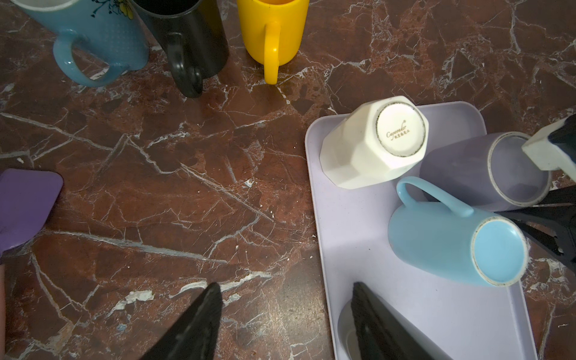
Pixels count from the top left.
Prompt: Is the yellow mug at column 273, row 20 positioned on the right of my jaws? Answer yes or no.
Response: No

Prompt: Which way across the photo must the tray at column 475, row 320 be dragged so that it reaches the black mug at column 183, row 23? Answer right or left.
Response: Left

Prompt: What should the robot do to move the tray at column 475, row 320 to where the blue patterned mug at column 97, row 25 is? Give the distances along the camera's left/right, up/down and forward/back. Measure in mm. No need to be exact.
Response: Left: 440 millimetres, up: 319 millimetres, back: 84 millimetres

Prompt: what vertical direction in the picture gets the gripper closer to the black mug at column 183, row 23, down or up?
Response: Up

